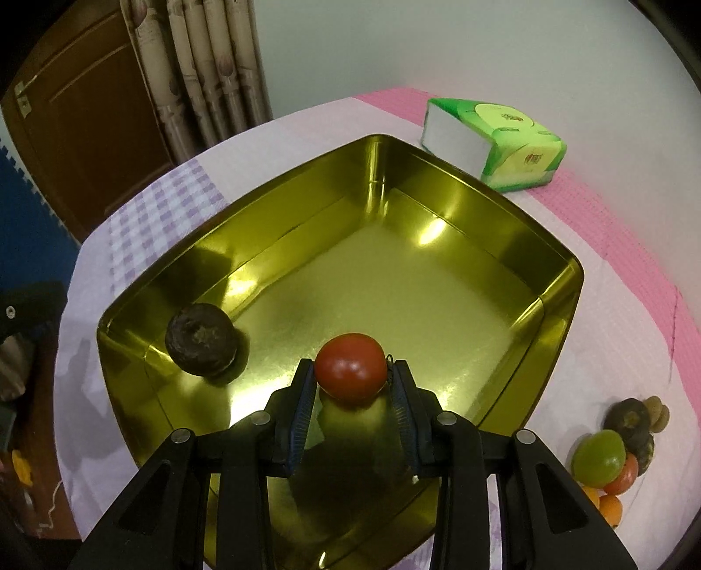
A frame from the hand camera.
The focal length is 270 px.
**Question:** Which side edge, left or right, would the green tissue pack leave the frame through if it took the longest horizontal path out?
1: right
2: left
**Answer:** 2

**Question:** If this photo were cut into a left photo and a right photo, which one, left or right, would the green tissue pack mostly fit into?
1: right
2: left
**Answer:** 1

**Question:** Scanning upward from the bottom edge of the image, which of the green tissue pack or the fruit at pixel (349, 365) do you hit first?
1: the green tissue pack
2: the fruit
**Answer:** 2

**Question:** If the fruit at pixel (349, 365) and the green tissue pack were slid sideways until both sat on one line of sight from the camera, which would block the view of the other, the fruit at pixel (349, 365) or the green tissue pack?
1: the green tissue pack
2: the fruit
**Answer:** 2

**Question:** Advising a photographer using on-camera flash on two matching objects: which risks being underexposed, the fruit at pixel (349, 365) or the green tissue pack?
1: the green tissue pack
2: the fruit
**Answer:** 1

